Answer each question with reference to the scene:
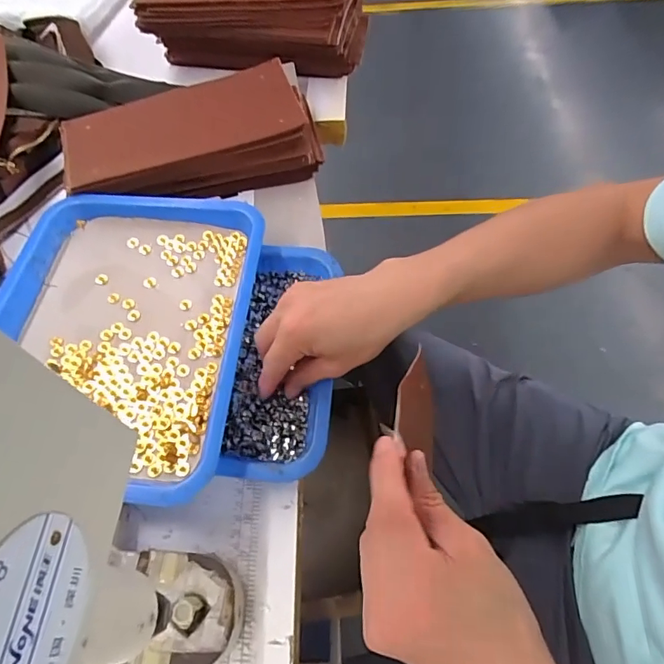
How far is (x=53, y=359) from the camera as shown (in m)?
0.405

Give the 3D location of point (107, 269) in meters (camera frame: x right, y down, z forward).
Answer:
(-0.217, -0.061, 0.453)

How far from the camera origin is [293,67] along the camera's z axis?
1.914 ft

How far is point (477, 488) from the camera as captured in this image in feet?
1.887

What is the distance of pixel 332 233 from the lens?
1433 mm

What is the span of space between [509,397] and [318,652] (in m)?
0.612

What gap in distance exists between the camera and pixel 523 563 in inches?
19.35

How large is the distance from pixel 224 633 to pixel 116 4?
82.5 centimetres

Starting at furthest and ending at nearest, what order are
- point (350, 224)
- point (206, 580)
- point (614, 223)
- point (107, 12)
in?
point (350, 224)
point (107, 12)
point (614, 223)
point (206, 580)

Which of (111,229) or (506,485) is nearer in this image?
(111,229)

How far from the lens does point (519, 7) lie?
6.082 ft

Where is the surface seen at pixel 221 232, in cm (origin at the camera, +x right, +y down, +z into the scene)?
(-11.0, -9.9, 46.7)

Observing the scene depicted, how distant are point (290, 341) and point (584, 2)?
2181 millimetres

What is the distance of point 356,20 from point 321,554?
2.501 feet

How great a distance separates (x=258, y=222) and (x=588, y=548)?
423 mm

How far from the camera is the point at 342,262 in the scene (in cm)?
147.1

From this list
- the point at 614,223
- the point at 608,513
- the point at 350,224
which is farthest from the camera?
the point at 350,224

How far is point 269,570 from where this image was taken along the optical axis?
0.362 m

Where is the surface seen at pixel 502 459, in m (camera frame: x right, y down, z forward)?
(0.196, 0.146, 0.559)

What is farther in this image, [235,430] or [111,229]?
[111,229]

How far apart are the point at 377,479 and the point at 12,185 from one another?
0.503 meters

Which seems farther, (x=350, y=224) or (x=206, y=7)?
(x=350, y=224)

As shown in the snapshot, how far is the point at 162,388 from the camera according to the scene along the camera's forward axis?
1.295 feet
